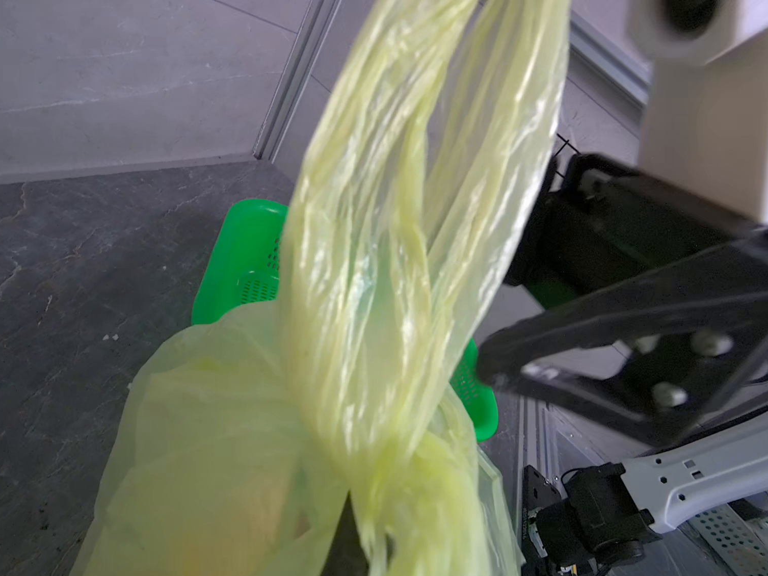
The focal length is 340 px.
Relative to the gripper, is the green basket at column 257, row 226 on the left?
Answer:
yes
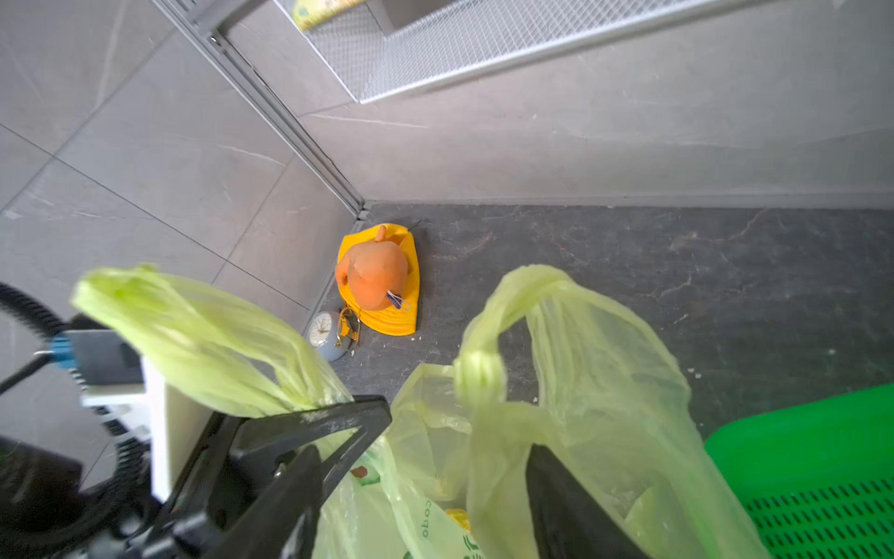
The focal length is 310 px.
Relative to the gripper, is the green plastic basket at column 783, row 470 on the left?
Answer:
no
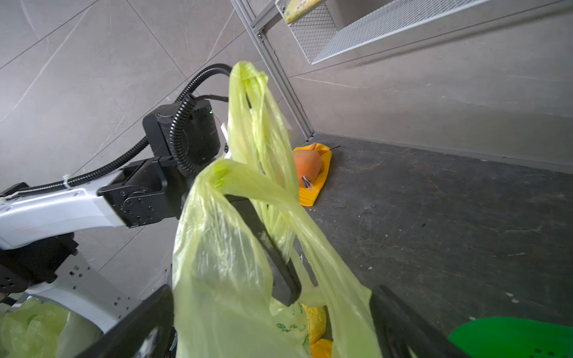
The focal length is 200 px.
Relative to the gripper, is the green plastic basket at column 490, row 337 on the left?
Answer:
no
